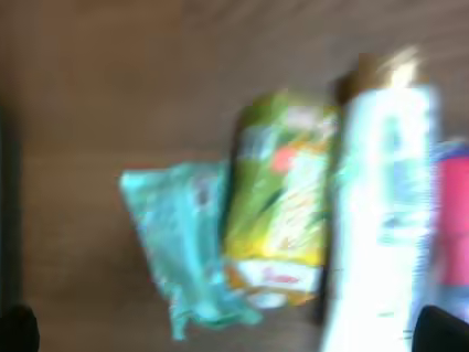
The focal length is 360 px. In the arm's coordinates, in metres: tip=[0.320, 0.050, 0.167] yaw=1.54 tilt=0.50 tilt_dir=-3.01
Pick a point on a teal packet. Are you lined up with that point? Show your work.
Teal packet: at (174, 196)
Spot straight below the gripper: (235, 261)
Gap right in the picture: about -0.045 m
Gap up in the picture: about 0.041 m
Picture right, in the arm's axes = (cos(yaw), sin(yaw)) = (cos(1.54), sin(1.54)) = (0.031, 1.000)
Picture up, in the arm's axes = (-sin(yaw), cos(yaw)) = (-1.000, 0.031)
Move = gap right * picture right + gap up * picture up = -0.045 * (0.031, 1.000) + 0.041 * (-1.000, 0.031) = (-0.042, -0.044) m
New position = tip + move = (0.320, 0.050) + (-0.042, -0.044) = (0.278, 0.006) m
Length of the move = sqrt((-0.042)^2 + (-0.044)^2) = 0.061 m
Lined up (within 0.02 m)? 0.061 >= 0.02, so no
